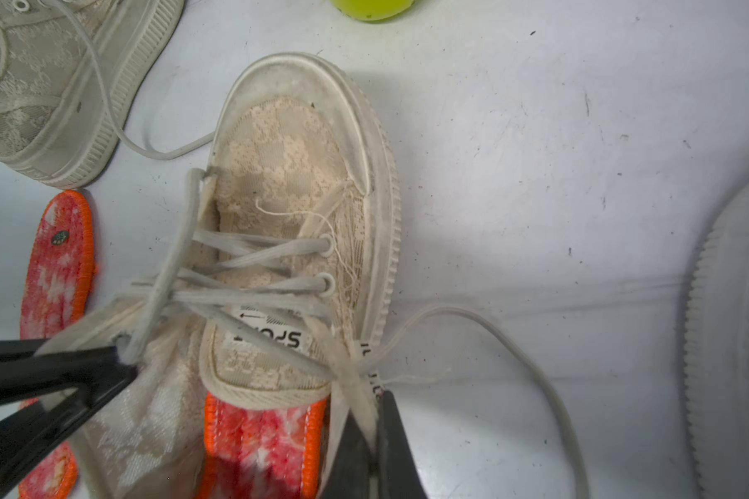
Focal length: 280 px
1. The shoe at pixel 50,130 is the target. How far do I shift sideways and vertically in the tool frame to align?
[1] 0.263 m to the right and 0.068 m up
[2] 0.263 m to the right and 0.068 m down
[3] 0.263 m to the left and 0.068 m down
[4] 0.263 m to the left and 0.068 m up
4
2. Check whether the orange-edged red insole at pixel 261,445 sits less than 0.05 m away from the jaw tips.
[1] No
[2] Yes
1
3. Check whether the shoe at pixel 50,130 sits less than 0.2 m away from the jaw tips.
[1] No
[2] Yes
1
